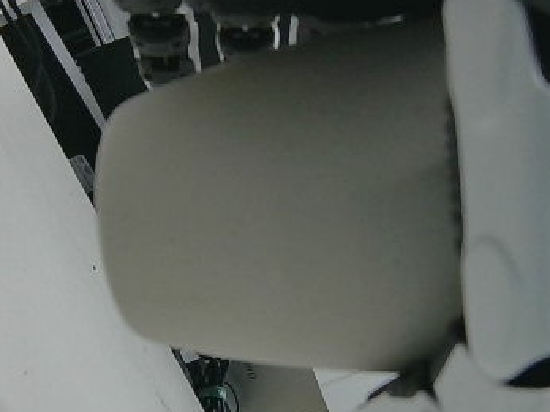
<question>How far away does the surface at x=92, y=273 sit from the point where this was shot?</question>
<answer>23.1 inches.</answer>
<question>Next: the surface at x=108, y=209 or the surface at x=143, y=57, which is closer to the camera?</question>
<answer>The surface at x=108, y=209.</answer>
<question>Tell me how far into the scene the surface at x=400, y=223 sits, measured from the camera.</question>
<answer>4.0 inches.</answer>
